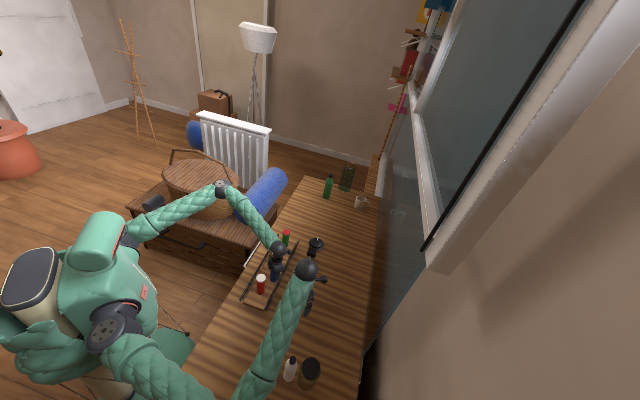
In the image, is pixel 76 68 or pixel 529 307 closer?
pixel 529 307

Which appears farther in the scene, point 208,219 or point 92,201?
point 92,201

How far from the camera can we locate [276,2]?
3614mm

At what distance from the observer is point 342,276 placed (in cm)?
156.7

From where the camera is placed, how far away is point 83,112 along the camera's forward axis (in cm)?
420.7

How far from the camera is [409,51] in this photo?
2.51 meters

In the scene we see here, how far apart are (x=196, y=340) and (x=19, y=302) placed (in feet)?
4.46

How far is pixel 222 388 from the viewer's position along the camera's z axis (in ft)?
3.38

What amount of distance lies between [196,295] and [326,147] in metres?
3.37

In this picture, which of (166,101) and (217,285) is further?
(166,101)

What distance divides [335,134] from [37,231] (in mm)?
4004

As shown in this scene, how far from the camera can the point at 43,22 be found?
341.9cm

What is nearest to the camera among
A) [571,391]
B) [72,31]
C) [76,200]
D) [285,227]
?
[571,391]

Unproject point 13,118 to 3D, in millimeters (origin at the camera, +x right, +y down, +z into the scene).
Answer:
(-4388, -1167, 3524)

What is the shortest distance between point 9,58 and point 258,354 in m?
5.13

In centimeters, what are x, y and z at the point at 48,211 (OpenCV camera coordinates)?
(-288.2, 12.2, 261.4)

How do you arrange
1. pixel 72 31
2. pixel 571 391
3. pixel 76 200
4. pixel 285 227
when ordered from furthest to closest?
pixel 72 31, pixel 76 200, pixel 285 227, pixel 571 391

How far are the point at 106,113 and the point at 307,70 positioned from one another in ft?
12.41

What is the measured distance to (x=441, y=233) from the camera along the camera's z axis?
60.9cm

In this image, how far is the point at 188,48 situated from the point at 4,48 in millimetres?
2212

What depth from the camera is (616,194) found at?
391 millimetres

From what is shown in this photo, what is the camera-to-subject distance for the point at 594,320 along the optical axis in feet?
1.21

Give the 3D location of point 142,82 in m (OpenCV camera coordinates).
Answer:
(-3.579, -2.369, 4.964)
